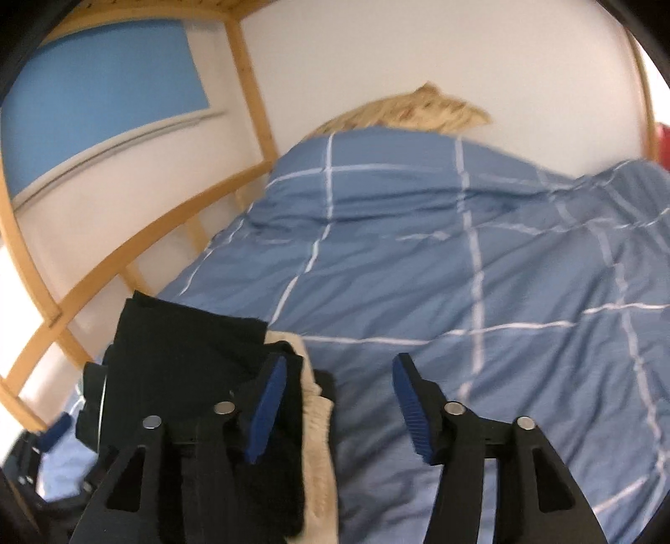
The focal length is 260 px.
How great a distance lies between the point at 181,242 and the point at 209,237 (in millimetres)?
120

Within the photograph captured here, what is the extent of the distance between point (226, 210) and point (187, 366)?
906 millimetres

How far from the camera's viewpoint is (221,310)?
47.3 centimetres

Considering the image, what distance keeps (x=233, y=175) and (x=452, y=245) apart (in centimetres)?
88.6

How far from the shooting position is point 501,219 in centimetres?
47.4

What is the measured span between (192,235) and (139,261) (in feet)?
0.695

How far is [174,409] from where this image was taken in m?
0.140

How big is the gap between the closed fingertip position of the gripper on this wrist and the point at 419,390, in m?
0.054

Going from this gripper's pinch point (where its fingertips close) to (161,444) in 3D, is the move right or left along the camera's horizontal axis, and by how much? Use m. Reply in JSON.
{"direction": "left", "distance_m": 0.054}

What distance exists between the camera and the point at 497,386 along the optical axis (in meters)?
0.248

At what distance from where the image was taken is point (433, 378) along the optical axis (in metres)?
0.274

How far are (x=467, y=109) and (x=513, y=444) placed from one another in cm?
75.9

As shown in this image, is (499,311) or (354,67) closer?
(499,311)

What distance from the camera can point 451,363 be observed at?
278 mm

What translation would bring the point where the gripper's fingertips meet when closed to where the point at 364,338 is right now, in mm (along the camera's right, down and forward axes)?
(35, 31, 217)

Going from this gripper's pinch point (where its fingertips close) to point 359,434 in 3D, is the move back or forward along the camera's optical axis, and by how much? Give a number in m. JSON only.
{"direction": "forward", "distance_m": 0.121}

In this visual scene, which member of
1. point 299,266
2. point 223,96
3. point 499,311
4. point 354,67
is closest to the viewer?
point 499,311

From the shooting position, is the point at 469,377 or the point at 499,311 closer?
the point at 469,377

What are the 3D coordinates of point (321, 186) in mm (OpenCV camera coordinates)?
(-41, -262, 626)

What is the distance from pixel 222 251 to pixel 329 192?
0.326 m

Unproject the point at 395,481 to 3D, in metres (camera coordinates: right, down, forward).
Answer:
(0.057, 0.191, 0.199)

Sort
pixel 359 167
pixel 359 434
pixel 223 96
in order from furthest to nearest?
pixel 223 96 > pixel 359 167 > pixel 359 434

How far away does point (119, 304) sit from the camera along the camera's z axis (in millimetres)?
549

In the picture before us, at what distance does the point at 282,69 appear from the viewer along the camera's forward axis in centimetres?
82.6

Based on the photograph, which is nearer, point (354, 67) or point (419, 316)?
point (419, 316)

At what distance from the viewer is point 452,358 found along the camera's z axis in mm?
281

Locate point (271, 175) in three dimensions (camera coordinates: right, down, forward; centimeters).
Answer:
(-19.9, -34.0, 71.4)
